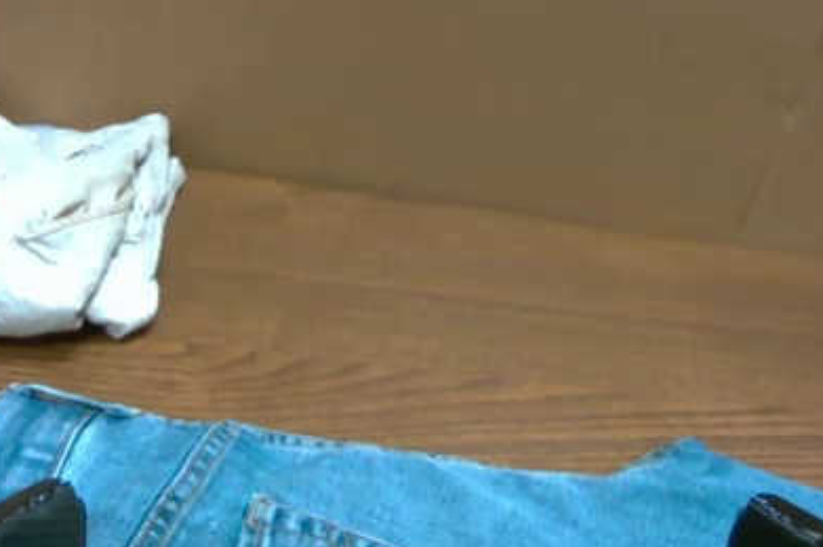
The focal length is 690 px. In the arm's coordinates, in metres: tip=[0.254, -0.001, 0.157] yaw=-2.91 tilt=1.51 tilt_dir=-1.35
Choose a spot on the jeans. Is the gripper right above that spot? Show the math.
Jeans: pixel (280, 541)
Spot straight below the gripper: below the image
Gap right in the image ≈ -0.026 m
Gap up in the image ≈ 0.118 m
Image right, in the arm's axes = (cos(yaw), sin(yaw)) = (cos(-2.91), sin(-2.91)) = (-0.973, -0.230)
Image up, in the arm's axes = (-sin(yaw), cos(yaw)) = (0.230, -0.973)
Move = gap right × image right + gap up × image up = -0.026 × (-0.973, -0.230) + 0.118 × (0.230, -0.973) = (0.052, -0.109) m
Goal = tip + move = (0.254, -0.001) + (0.052, -0.109) = (0.306, -0.110) m
Distance to move = √(0.052² + (-0.109)²) = 0.121 m
Lined up (within 0.02 m)? 0.121 ≥ 0.02, so no
